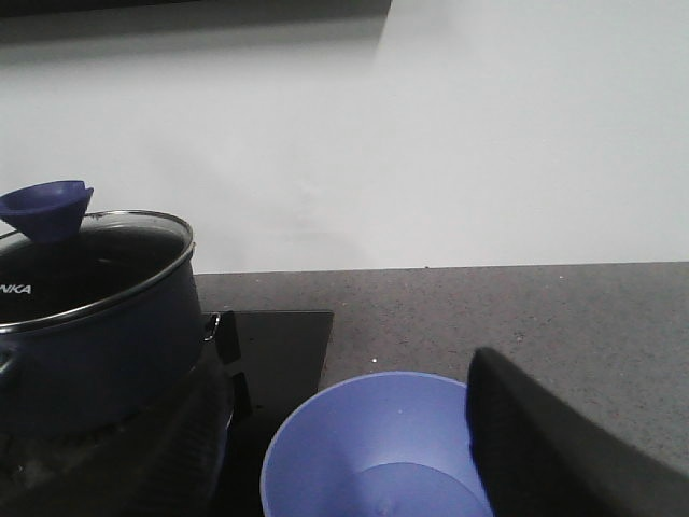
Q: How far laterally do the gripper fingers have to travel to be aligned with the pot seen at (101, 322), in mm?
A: left 140 millimeters
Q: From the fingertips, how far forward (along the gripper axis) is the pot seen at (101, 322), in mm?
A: about 174 millimeters
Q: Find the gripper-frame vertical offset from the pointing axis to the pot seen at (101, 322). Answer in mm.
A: down 77 millimeters
